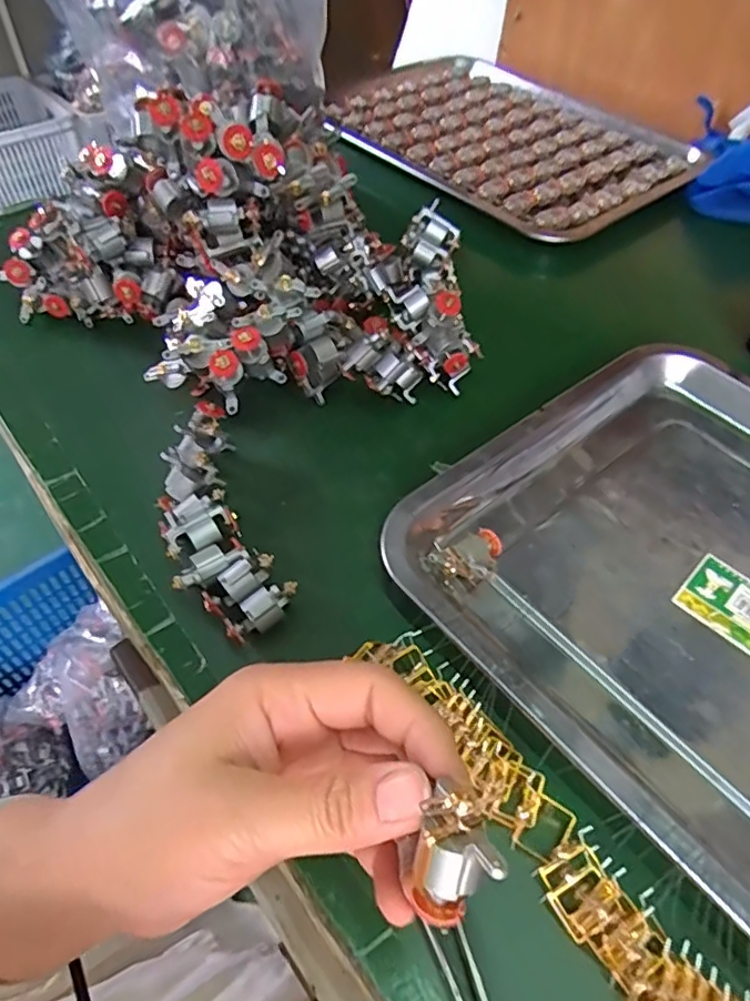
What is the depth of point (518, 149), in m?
0.603
